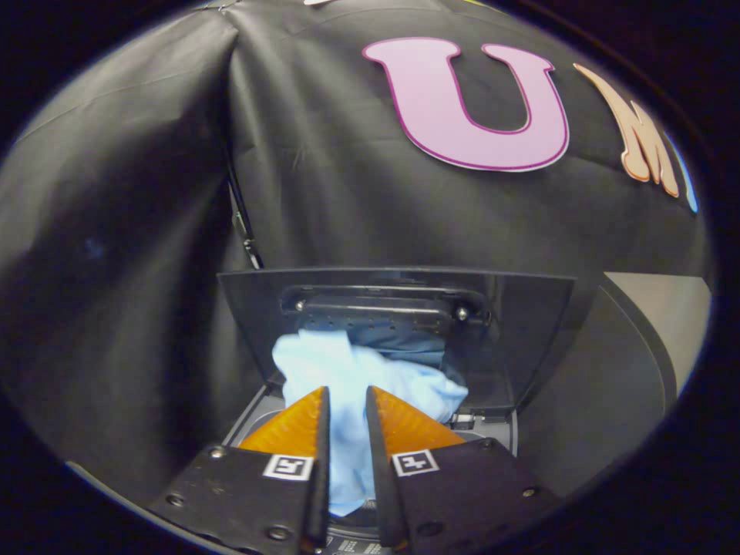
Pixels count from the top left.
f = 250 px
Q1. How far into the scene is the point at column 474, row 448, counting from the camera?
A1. 65mm

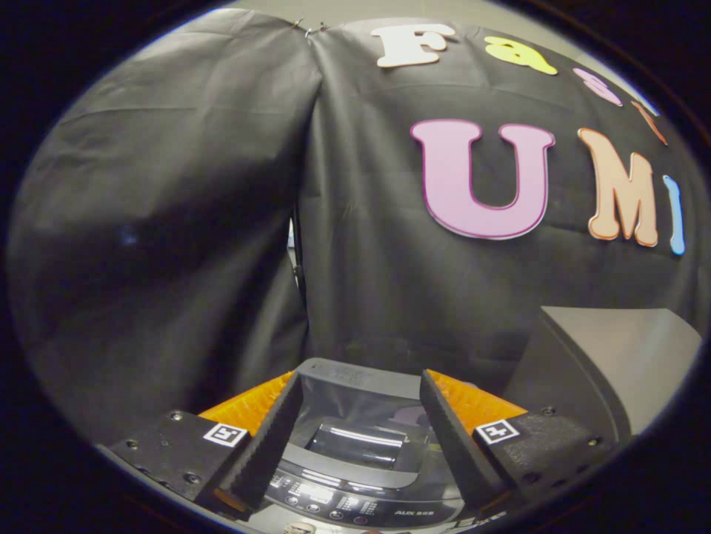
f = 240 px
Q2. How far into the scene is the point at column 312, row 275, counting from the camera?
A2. 567mm

